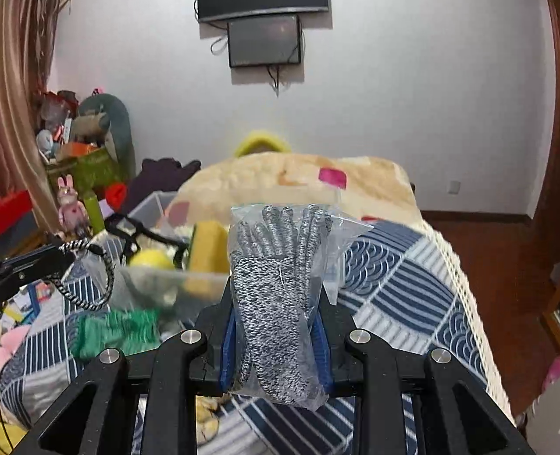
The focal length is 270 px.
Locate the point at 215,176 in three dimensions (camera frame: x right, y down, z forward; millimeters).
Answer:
(-201, -158, 822)

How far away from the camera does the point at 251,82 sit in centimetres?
139.1

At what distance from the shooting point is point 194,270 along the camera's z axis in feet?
0.750

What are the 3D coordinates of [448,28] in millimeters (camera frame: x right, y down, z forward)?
(1020, -1169, 1046)

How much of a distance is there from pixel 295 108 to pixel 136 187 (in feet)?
3.378

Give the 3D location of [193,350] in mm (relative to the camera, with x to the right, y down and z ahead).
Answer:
(-26, 37, 72)

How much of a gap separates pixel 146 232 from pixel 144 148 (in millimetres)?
1635

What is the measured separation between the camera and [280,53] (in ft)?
4.025

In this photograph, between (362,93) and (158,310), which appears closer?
(158,310)

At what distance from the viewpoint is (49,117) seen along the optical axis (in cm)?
129.4

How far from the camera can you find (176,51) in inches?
51.41

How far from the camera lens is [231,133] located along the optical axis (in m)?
1.560

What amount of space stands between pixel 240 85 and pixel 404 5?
110.9 centimetres

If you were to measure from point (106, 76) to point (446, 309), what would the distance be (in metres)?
2.112

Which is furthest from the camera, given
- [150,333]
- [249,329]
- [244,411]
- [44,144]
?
[44,144]

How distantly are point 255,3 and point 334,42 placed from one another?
1.618ft

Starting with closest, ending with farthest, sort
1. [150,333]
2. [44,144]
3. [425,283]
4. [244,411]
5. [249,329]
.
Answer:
[249,329]
[244,411]
[150,333]
[425,283]
[44,144]

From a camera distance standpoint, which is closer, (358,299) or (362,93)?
(358,299)

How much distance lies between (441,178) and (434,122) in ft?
1.263

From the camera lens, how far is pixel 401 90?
1.313 m

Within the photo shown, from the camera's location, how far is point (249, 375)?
0.278 feet

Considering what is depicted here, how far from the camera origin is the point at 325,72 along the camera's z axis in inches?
51.97
